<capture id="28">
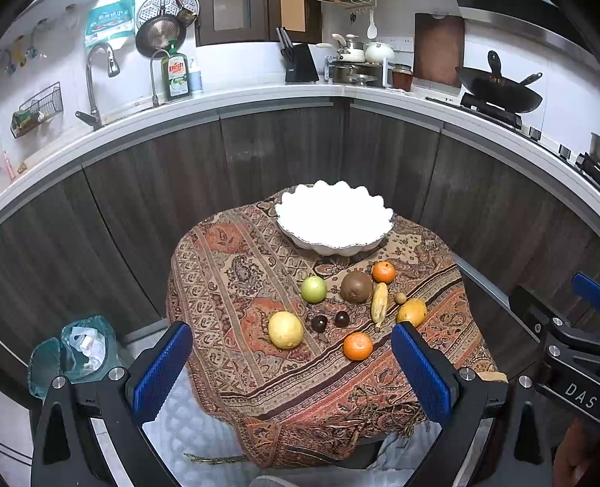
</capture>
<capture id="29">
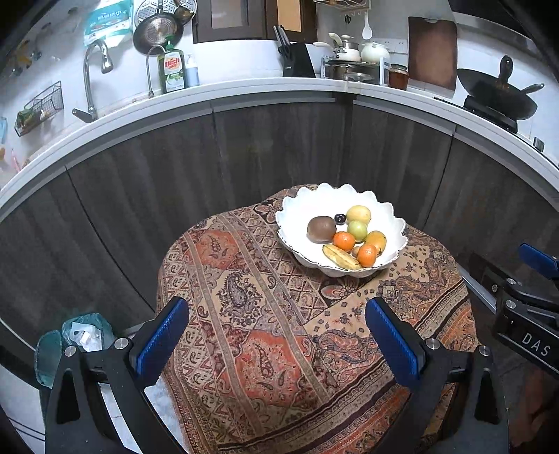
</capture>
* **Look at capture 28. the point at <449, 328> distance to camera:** 14.3 in
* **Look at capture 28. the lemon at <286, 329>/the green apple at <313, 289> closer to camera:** The lemon
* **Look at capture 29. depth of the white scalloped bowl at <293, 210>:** 19.6 in
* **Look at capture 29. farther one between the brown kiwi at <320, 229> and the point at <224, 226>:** The point at <224, 226>
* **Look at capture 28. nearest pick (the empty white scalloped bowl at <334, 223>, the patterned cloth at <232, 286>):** The patterned cloth
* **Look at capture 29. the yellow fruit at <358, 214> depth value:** 18.4 in
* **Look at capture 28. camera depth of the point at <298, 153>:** 30.7 in
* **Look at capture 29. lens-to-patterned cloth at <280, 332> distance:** 12.6 in
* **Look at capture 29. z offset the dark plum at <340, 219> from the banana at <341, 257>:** 3.9 in
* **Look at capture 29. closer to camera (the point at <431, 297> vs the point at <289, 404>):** The point at <289, 404>
